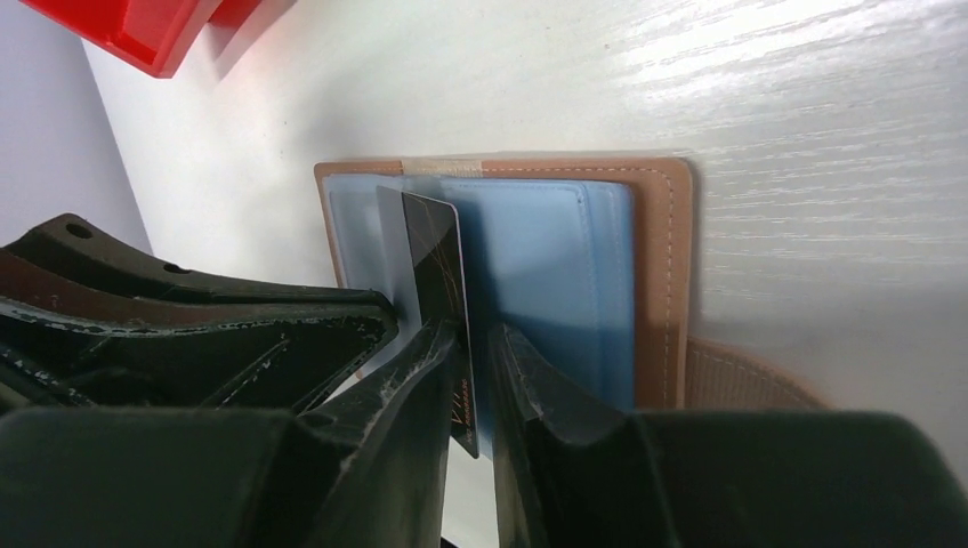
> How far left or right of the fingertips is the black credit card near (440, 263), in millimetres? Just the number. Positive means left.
10
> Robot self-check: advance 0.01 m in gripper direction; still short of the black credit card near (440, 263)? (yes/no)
yes
